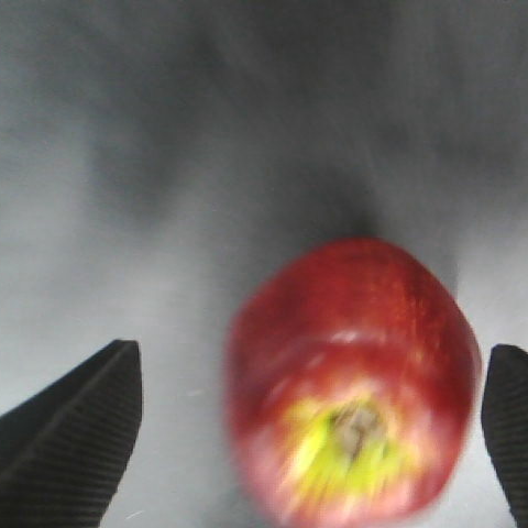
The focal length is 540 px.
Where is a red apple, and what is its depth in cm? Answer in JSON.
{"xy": [355, 363], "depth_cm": 12.5}
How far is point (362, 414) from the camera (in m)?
0.12
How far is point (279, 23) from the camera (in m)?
0.19
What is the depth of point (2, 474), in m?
0.07
